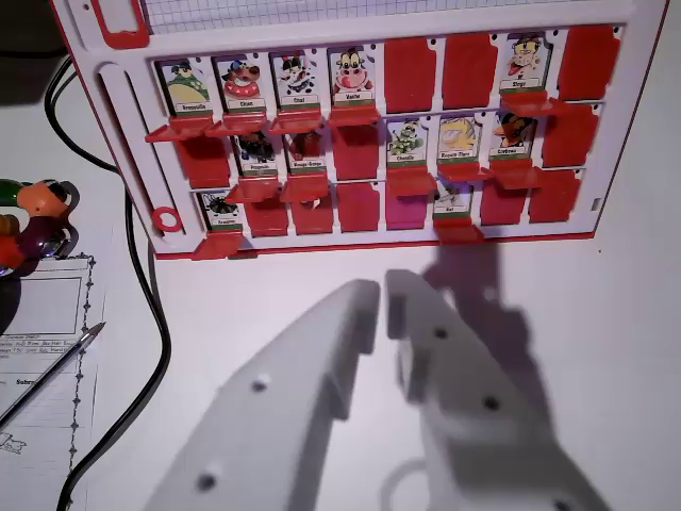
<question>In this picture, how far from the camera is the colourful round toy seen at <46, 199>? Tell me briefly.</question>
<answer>The distance between the lens and the colourful round toy seen at <46, 199> is 0.27 meters.</answer>
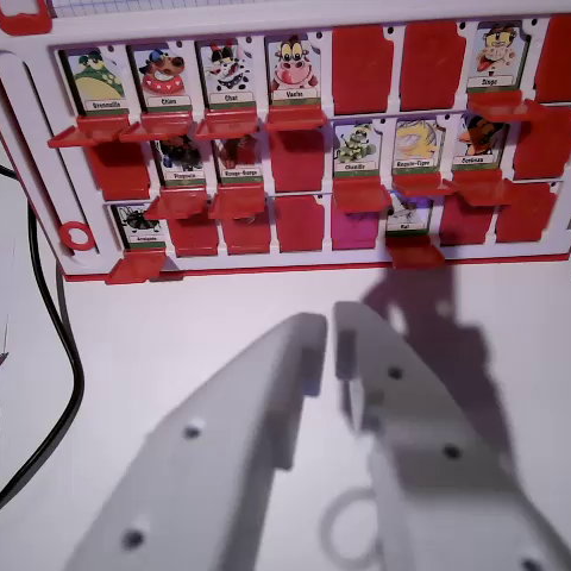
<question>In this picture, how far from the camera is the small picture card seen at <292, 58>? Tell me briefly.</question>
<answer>The distance between the lens and the small picture card seen at <292, 58> is 0.19 meters.</answer>
